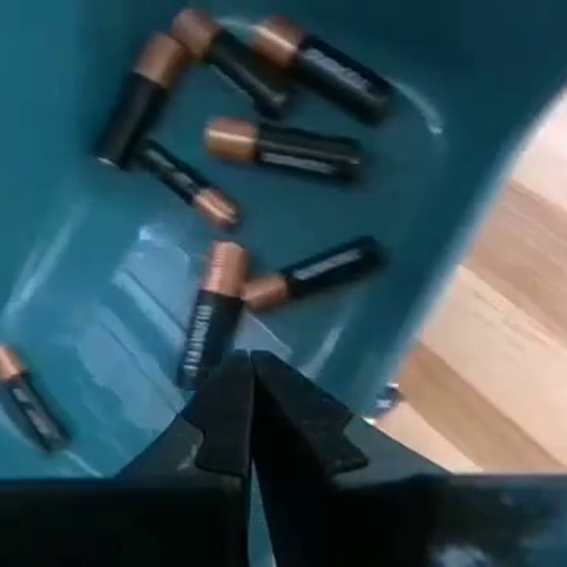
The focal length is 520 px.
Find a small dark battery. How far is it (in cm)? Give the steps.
Pixel: (320, 65)
Edges: (310, 87), (335, 49)
Span in the image = sqrt((335 - 310)^2 + (87 - 49)^2) = 45 px
True span ≈ 1.4 cm
Depth = focal length * true span / span in the image = 520 * 1.4 / 45 = 16.2 cm
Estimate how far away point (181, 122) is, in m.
0.187
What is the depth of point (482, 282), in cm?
15.8
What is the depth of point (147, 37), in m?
0.187
